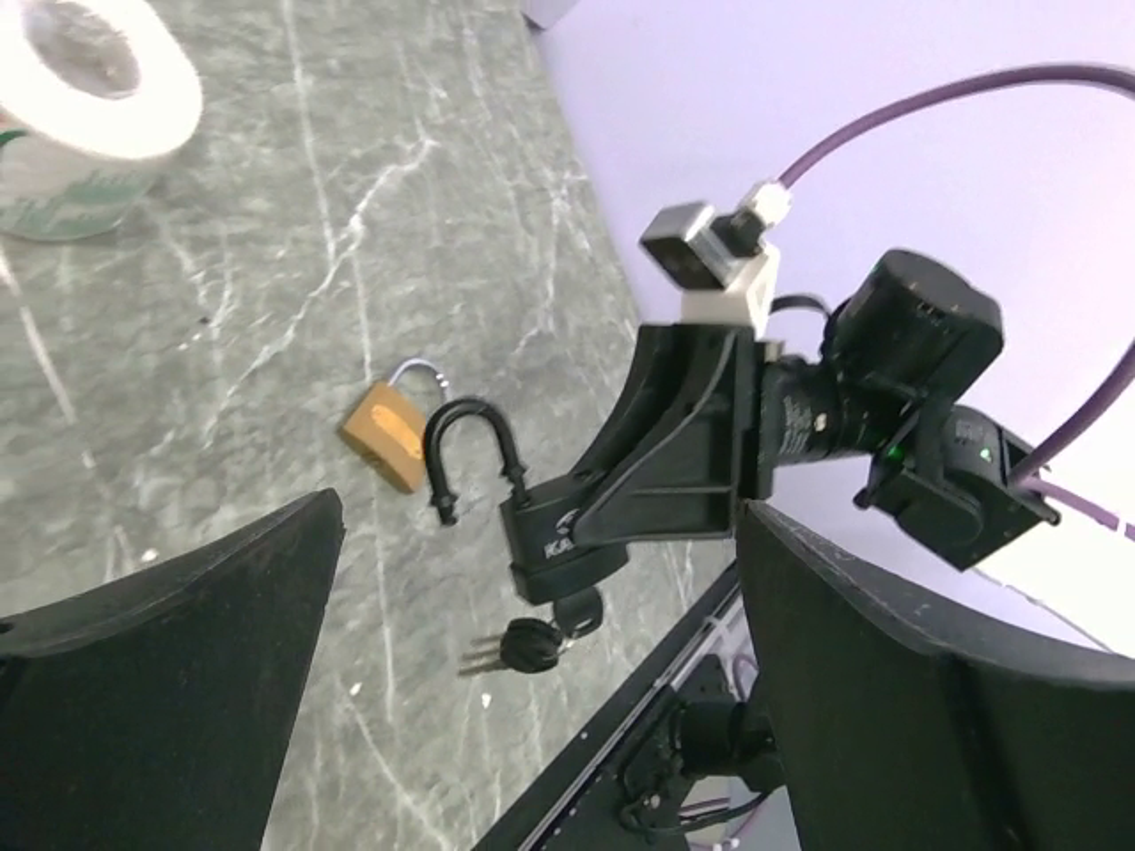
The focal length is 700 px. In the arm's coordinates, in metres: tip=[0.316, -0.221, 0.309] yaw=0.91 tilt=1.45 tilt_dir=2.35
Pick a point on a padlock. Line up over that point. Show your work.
Padlock: at (383, 429)
Spot straight below the gripper: (91, 666)
Error right in the image ≈ 0.120 m
Error up in the image ≈ 0.171 m
Image right, in the arm's axes = (cos(yaw), sin(yaw)) = (cos(0.91), sin(0.91)) = (0.614, 0.790)
Image up, in the arm's axes = (-sin(yaw), cos(yaw)) = (-0.790, 0.614)
Move = error right × image right + error up × image up = 0.120 × (0.614, 0.790) + 0.171 × (-0.790, 0.614) = (-0.061, 0.200) m
New position = tip + move = (0.316, -0.221) + (-0.061, 0.200) = (0.255, -0.021) m
Length of the move = √((-0.061)² + 0.200²) = 0.209 m
Already lined up (within 0.02 m)? 0.209 ≥ 0.02, so no
